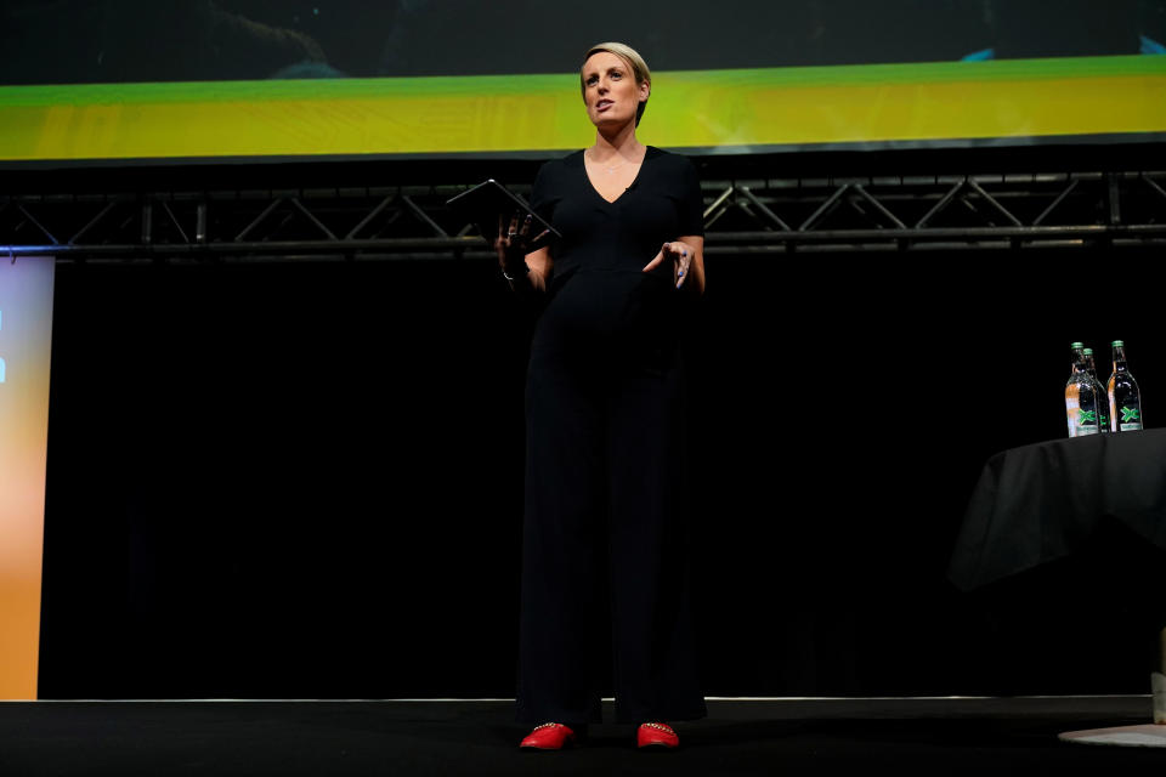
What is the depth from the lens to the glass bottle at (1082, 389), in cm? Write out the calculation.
Edges: (1077, 342), (1084, 436)
Physical size across the line of sight ≈ 24.2 cm
Size in the image = sqrt((1084 - 1077)^2 + (436 - 342)^2) = 94 px
Focal length ≈ 1130 px
Distance = focal length * physical size / size in the image = 1130 * 24.2 / 94 = 290.9 cm
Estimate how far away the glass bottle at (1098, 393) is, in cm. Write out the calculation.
Edges: (1088, 347), (1108, 432)
Physical size across the line of sight ≈ 23.9 cm
Size in the image = sqrt((1108 - 1088)^2 + (432 - 347)^2) = 87 px
Distance = focal length * physical size / size in the image = 1130 * 23.9 / 87 = 310.4 cm
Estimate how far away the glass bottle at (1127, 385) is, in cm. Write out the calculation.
Edges: (1120, 340), (1127, 431)
Physical size across the line of sight ≈ 23.3 cm
Size in the image = sqrt((1127 - 1120)^2 + (431 - 340)^2) = 91 px
Distance = focal length * physical size / size in the image = 1130 * 23.3 / 91 = 289.3 cm
